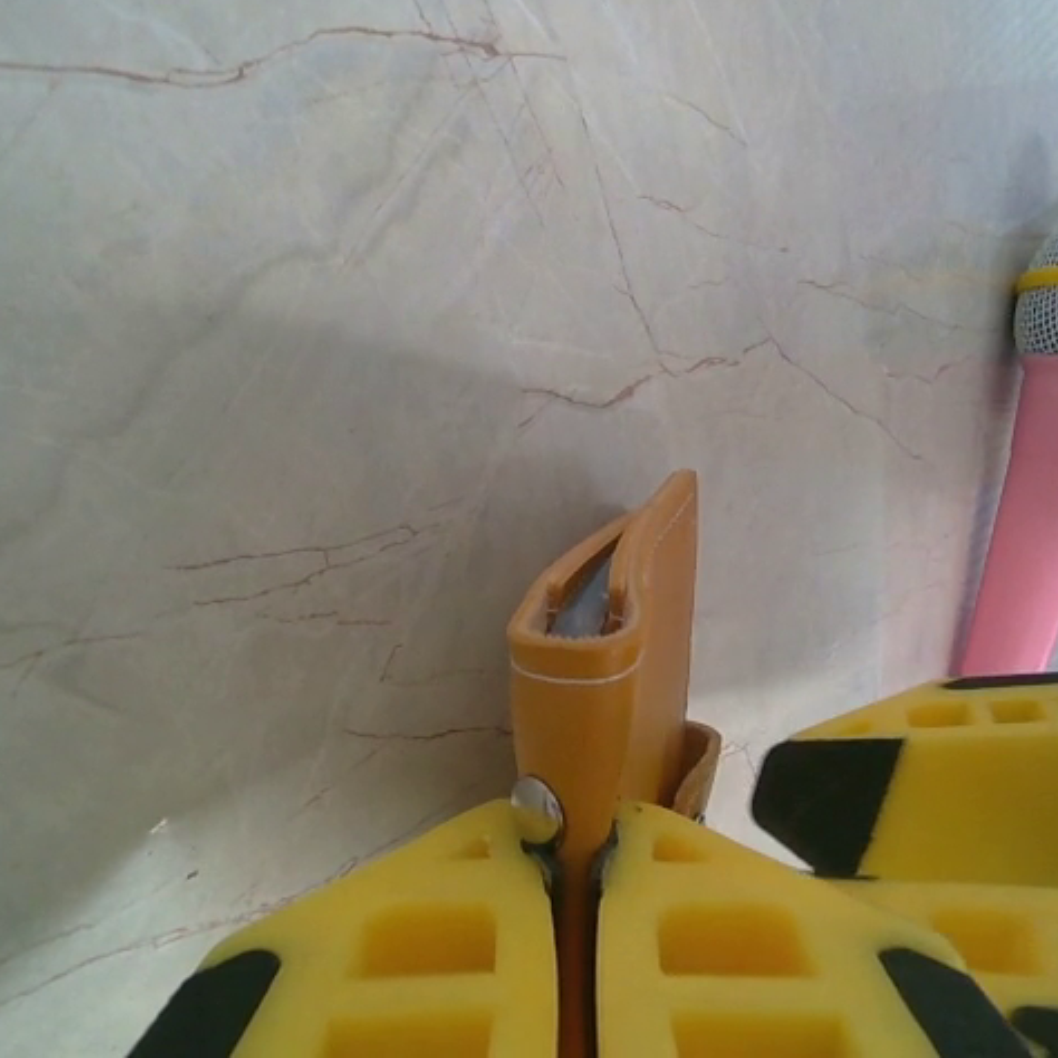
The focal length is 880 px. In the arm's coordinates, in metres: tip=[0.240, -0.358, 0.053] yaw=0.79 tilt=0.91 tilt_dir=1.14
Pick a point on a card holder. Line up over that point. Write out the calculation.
Card holder: at (614, 659)
Going straight down, the gripper lands at: (369, 763)
Error right in the image ≈ -0.006 m, ignoring height (the point only appears right of the landing spot because of the viewpoint)
Error up in the image ≈ 0.025 m
Image right, in the arm's axes = (cos(yaw), sin(yaw)) = (cos(0.79), sin(0.79)) = (0.704, 0.710)
Image up, in the arm's axes = (-sin(yaw), cos(yaw)) = (-0.710, 0.704)
Move = error right × image right + error up × image up = -0.006 × (0.704, 0.710) + 0.025 × (-0.710, 0.704) = (-0.022, 0.013) m
Target = tip + move = (0.240, -0.358) + (-0.022, 0.013) = (0.218, -0.345) m
Length of the move = √((-0.022)² + 0.013²) = 0.026 m
Lined up already (within 0.02 m)? 0.026 ≥ 0.02, so no
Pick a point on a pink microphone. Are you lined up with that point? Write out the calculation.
Pink microphone: at (1056, 501)
Going straight down, the gripper lands at: (369, 763)
Error right in the image ≈ 0.230 m
Error up in the image ≈ 0.011 m
Image right, in the arm's axes = (cos(yaw), sin(yaw)) = (cos(0.79), sin(0.79)) = (0.704, 0.710)
Image up, in the arm's axes = (-sin(yaw), cos(yaw)) = (-0.710, 0.704)
Move = error right × image right + error up × image up = 0.230 × (0.704, 0.710) + 0.011 × (-0.710, 0.704) = (0.154, 0.171) m
Target = tip + move = (0.240, -0.358) + (0.154, 0.171) = (0.394, -0.187) m
Length of the move = √(0.154² + 0.171²) = 0.230 m
Lined up (within 0.02 m)? 0.230 ≥ 0.02, so no
